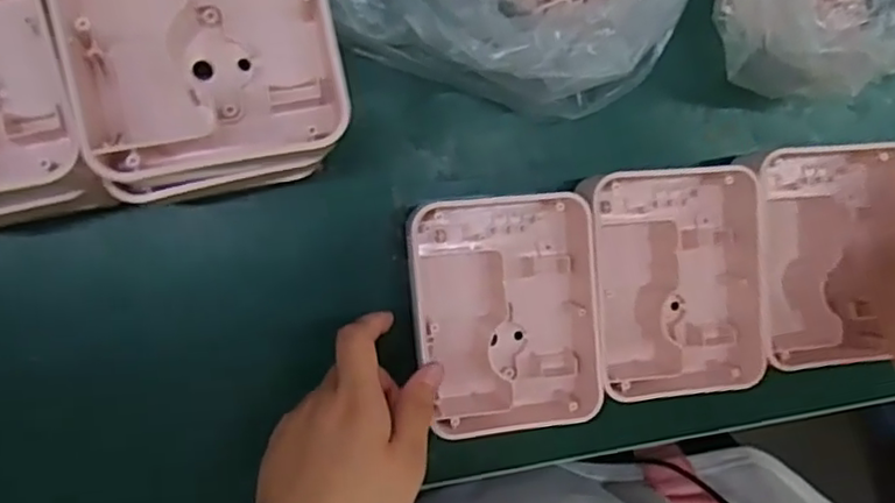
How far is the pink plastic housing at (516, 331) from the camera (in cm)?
40.9
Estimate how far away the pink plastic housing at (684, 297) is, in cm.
42.6
